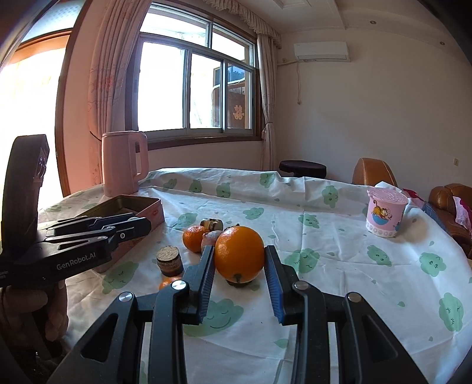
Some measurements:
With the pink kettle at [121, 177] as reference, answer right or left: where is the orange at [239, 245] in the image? Right.
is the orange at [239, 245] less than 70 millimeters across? Yes.
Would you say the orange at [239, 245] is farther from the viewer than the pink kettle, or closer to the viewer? Closer.
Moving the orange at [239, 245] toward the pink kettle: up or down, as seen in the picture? Up.
